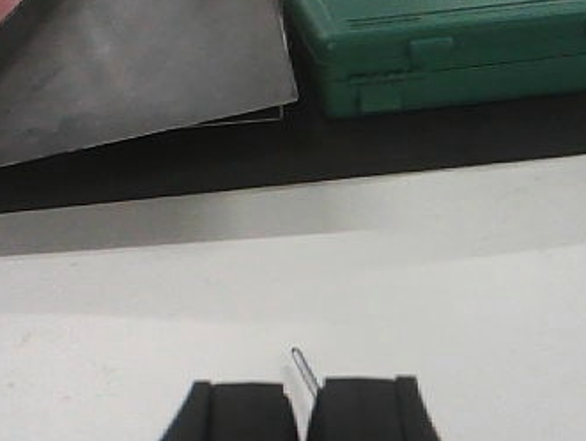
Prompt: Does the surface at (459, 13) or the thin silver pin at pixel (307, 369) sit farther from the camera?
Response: The surface at (459, 13).

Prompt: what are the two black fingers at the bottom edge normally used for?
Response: They're gripper fingers, used for grasping and holding objects.

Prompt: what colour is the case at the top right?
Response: The case is dark green.

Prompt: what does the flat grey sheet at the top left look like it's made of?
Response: It looks like it's made of metal.

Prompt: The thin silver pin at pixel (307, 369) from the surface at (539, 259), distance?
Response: Approximately 19.6 cm.

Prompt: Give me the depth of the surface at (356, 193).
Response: Approximately 70.4 cm.

